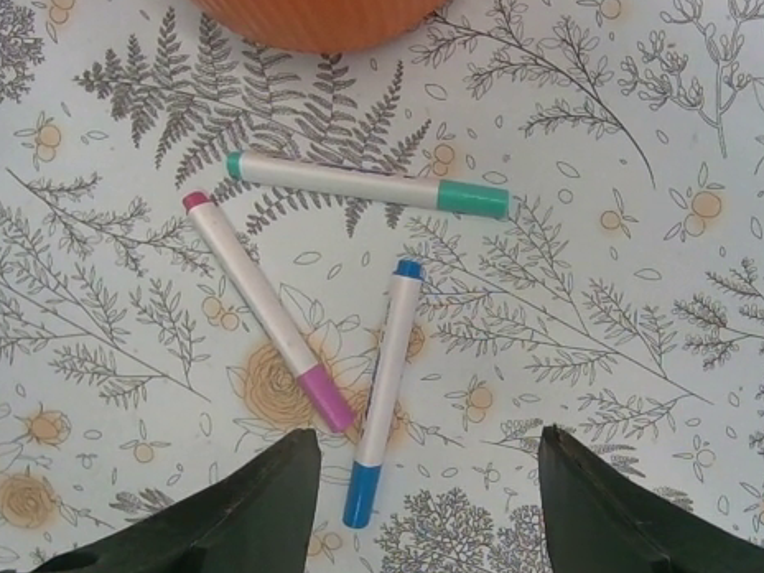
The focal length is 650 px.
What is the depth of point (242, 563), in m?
0.09
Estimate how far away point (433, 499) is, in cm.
30.1
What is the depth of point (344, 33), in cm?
23.7
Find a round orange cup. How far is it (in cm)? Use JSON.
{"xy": [325, 4], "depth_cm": 20.9}
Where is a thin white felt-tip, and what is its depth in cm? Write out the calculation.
Position in the image: (208, 218)
Edge pixels: (197, 202), (309, 369)
Size in the image = √((309 - 197)² + (369 - 202)²) = 201 px
Physical size ≈ 8.7 cm
Depth = focal length · physical size / size in the image = 650 · 8.7 / 201 = 28.1 cm
